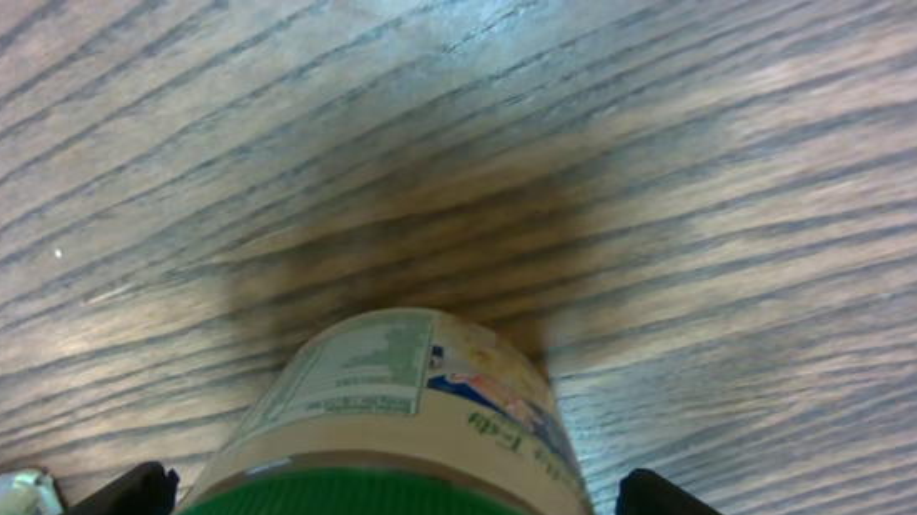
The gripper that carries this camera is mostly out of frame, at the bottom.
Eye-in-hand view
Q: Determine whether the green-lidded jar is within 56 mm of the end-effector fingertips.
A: Yes
